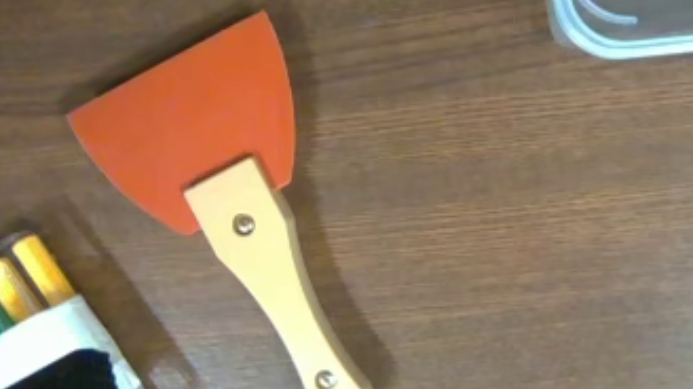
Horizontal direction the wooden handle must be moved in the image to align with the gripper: right.
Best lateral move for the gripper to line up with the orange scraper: left.
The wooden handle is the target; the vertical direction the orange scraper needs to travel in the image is down.
